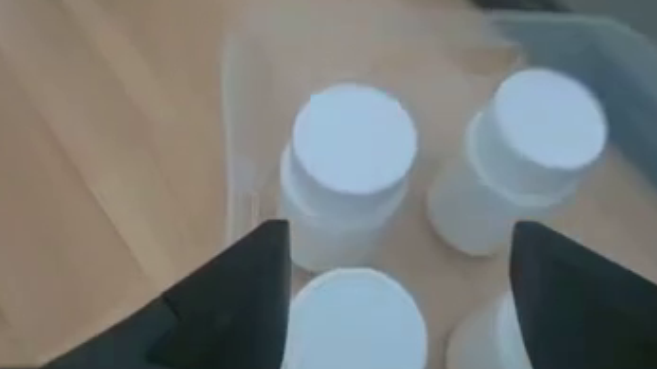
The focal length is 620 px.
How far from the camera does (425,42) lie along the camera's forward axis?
0.280m

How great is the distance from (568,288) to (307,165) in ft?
0.301

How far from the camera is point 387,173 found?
16.6 cm

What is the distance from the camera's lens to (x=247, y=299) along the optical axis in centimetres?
8.0

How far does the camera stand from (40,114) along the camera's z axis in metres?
0.241

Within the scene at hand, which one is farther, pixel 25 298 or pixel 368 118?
pixel 25 298

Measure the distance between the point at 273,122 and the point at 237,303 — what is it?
0.182 meters

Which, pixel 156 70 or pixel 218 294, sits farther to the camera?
pixel 156 70

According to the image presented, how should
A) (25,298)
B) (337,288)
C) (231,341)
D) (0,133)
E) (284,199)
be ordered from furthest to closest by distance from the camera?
(0,133)
(25,298)
(284,199)
(337,288)
(231,341)

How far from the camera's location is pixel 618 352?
71mm

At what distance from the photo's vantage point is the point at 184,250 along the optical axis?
227mm

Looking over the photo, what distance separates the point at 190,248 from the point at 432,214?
9.2 cm

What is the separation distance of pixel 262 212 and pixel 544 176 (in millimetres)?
108

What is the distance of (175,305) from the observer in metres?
0.075

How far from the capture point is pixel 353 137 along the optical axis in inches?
6.65

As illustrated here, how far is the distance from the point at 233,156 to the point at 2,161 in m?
0.086

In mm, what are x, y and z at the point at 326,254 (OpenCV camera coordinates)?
(0, 23, 202)

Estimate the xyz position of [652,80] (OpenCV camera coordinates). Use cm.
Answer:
(14.2, -4.6, 26.3)

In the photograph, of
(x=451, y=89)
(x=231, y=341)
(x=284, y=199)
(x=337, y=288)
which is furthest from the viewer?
(x=451, y=89)

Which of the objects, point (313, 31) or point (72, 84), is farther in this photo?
point (313, 31)

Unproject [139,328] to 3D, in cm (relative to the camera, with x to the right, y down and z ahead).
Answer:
(-2.1, 1.6, 6.9)

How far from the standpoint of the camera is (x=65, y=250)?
0.221 m
